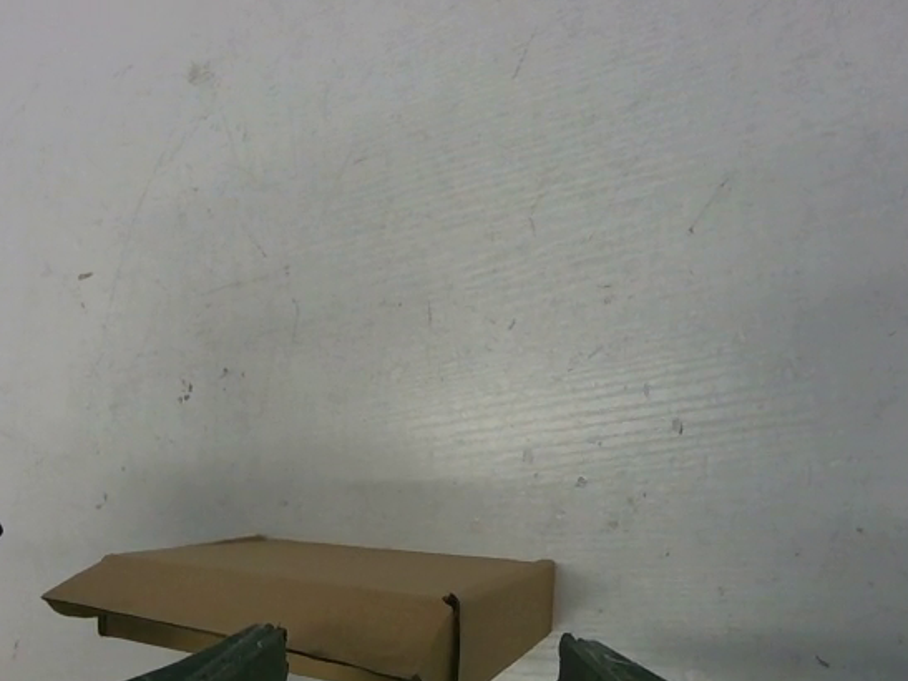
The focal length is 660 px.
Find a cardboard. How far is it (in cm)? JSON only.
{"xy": [419, 625], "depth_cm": 14.8}
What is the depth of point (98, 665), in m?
0.321
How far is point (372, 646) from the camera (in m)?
0.145
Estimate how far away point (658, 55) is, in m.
0.228
